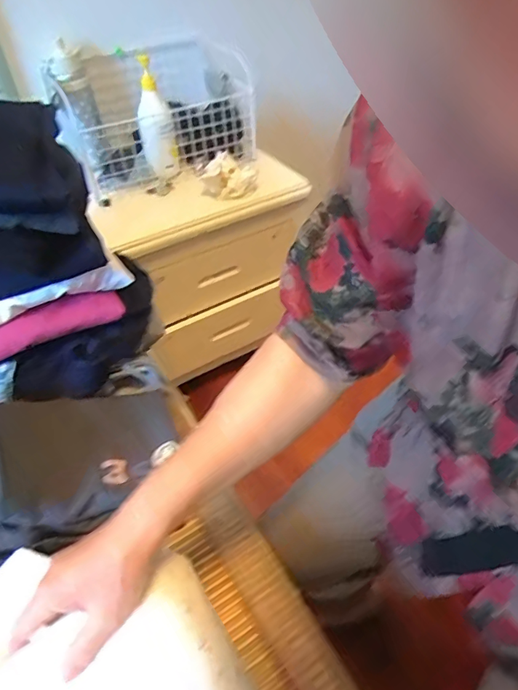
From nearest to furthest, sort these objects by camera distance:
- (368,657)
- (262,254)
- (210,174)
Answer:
(368,657), (210,174), (262,254)

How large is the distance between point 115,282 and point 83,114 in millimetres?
589

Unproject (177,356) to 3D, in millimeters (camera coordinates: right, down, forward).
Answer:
(-189, 28, 1086)

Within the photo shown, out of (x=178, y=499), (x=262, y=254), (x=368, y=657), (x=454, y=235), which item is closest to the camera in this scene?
(x=454, y=235)

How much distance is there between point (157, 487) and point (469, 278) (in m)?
0.27

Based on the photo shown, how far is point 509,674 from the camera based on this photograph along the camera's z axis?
0.42 m

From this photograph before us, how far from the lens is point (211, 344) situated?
1131 mm

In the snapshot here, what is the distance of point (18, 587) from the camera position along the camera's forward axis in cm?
43.7

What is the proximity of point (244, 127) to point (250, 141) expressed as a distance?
0.04m

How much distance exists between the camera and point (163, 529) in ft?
1.17

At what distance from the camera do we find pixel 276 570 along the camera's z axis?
19.92 inches

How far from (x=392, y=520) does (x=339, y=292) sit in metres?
0.27

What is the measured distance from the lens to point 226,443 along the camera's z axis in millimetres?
385

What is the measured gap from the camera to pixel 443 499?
405 millimetres

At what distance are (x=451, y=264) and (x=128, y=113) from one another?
1.08m

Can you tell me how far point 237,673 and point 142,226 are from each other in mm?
878

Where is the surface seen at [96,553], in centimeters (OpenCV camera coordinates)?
(-12.0, 15.4, 34.6)

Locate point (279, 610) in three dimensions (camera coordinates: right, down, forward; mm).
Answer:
(21, 273, 481)

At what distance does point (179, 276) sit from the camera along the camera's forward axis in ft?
3.20

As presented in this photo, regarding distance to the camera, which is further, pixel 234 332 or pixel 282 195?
pixel 234 332

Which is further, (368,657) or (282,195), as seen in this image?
(282,195)

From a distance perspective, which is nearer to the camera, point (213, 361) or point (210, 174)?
point (210, 174)

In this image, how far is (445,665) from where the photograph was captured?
0.66 m
